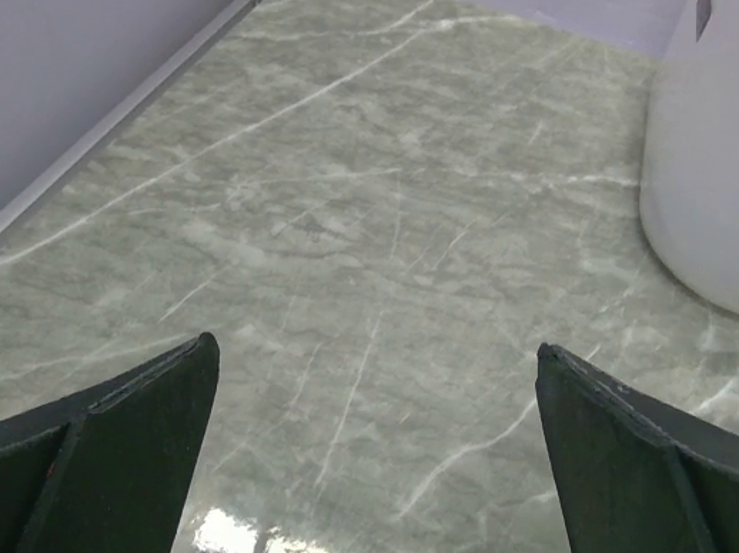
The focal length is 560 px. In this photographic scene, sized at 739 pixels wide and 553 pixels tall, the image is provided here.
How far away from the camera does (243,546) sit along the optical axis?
20.9 centimetres

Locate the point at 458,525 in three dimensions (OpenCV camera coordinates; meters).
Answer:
(0.035, 0.099, 0.218)

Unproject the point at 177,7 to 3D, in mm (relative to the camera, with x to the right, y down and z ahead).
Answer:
(-141, -198, 420)

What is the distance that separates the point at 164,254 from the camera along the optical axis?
287 millimetres

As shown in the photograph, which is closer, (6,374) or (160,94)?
(6,374)

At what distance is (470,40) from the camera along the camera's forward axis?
16.61 inches

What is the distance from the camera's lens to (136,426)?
106 mm

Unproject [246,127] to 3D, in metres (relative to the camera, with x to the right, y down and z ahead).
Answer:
(-0.075, -0.091, 0.347)

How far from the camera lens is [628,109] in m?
0.39

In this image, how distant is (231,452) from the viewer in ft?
0.75

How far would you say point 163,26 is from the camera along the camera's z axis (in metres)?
0.41

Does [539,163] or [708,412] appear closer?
[708,412]

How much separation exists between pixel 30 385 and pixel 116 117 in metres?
0.19

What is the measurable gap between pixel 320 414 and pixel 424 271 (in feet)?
0.31

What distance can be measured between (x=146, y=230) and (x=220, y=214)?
0.125ft

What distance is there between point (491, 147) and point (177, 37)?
252mm

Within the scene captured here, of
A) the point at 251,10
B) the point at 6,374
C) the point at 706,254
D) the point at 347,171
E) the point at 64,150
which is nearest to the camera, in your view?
the point at 6,374

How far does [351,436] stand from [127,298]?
0.13 metres

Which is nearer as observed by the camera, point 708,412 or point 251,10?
point 708,412

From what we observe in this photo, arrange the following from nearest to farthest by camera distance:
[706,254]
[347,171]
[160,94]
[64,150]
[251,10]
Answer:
[706,254] → [347,171] → [64,150] → [160,94] → [251,10]

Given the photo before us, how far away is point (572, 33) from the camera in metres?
0.44

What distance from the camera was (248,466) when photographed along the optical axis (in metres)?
0.23

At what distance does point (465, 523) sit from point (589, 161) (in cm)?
24.1
